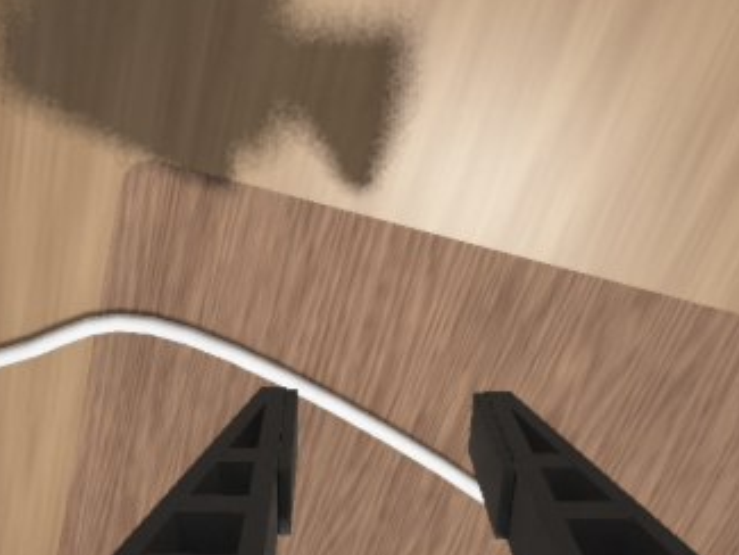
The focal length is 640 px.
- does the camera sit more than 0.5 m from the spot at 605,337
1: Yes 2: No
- 2: No
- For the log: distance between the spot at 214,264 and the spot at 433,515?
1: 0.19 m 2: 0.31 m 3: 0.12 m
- 3: 0.12 m
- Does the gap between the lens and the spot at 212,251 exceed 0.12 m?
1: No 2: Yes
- 2: Yes
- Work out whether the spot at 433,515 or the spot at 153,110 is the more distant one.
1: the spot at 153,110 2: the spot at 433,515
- 2: the spot at 433,515
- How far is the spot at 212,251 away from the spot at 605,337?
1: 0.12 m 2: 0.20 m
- 1: 0.12 m
